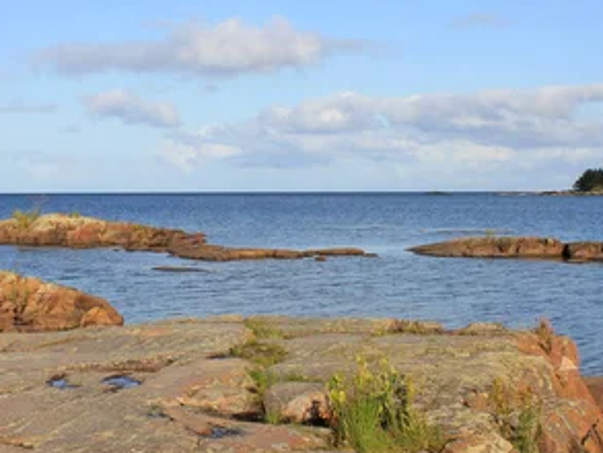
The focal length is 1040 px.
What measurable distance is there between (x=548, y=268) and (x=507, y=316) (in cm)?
1909

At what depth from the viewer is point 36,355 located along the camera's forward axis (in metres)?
15.0

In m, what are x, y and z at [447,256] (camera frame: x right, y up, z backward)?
(7.95, -1.62, -56.14)

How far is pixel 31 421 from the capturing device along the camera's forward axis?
11.0 metres

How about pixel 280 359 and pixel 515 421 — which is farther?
pixel 280 359

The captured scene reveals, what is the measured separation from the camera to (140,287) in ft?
127

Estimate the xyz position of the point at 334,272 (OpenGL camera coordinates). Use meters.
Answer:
(1.44, -2.03, -45.24)

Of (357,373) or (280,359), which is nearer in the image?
(357,373)

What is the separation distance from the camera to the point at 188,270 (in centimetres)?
4607

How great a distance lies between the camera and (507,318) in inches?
1143

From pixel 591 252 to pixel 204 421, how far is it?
46524 mm

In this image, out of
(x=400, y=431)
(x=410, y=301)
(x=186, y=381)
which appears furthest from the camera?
(x=410, y=301)

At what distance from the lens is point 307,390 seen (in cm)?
1161

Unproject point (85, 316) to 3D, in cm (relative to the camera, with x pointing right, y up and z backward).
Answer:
(-486, -202, -2345)

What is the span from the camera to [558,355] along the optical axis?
15.8m

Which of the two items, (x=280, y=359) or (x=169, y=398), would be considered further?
(x=280, y=359)

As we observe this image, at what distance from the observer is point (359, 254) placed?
5652 cm

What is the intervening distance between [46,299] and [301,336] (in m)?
9.95

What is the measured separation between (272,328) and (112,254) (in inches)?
1658

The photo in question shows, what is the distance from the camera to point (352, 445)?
32.8 ft

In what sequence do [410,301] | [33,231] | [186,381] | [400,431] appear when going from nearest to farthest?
[400,431] → [186,381] → [410,301] → [33,231]

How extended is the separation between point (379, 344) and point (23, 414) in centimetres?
545

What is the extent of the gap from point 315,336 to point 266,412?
4.75 m
